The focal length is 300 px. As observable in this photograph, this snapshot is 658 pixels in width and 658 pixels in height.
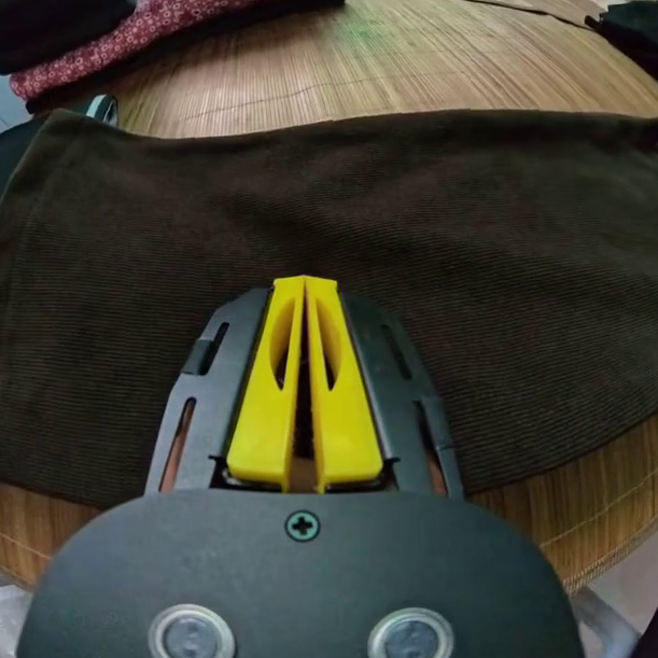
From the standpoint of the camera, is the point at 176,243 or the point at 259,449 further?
the point at 176,243

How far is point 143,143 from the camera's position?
0.173 metres

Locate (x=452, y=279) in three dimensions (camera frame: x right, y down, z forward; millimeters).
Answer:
(66, -25, 154)

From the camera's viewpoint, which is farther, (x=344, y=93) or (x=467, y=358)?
(x=344, y=93)

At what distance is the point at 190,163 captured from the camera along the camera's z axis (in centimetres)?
18.0

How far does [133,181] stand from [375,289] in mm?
172

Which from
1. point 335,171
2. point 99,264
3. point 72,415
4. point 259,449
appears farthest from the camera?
point 335,171

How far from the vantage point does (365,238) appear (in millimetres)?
164

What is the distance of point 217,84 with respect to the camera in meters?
0.249

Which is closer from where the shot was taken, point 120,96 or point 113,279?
point 113,279

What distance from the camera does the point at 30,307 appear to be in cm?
11.5

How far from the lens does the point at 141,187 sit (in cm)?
16.1

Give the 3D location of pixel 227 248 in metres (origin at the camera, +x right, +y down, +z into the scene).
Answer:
(-0.058, -0.046, 0.163)

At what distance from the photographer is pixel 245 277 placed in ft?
0.515

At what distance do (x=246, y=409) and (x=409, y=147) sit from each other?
192mm

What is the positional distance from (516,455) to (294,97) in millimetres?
315

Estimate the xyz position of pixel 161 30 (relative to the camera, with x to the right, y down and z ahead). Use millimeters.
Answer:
(-235, -421, 251)

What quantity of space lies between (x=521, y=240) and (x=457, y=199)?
0.047 m

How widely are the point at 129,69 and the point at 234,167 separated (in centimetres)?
38.8

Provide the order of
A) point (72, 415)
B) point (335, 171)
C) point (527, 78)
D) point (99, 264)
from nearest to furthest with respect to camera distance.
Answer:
point (72, 415) < point (99, 264) < point (335, 171) < point (527, 78)

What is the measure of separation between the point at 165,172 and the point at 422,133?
185 mm

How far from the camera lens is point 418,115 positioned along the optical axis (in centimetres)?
18.2

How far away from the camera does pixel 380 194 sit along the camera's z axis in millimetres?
172
